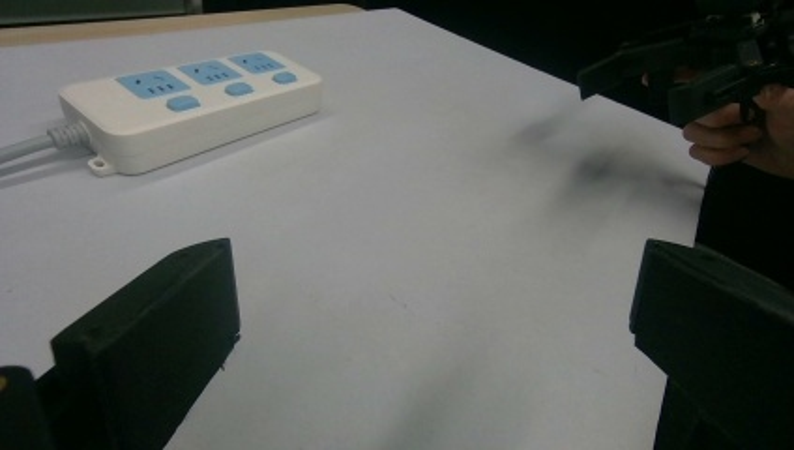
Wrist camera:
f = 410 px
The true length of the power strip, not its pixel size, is 16 centimetres.
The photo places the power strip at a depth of 24 centimetres.
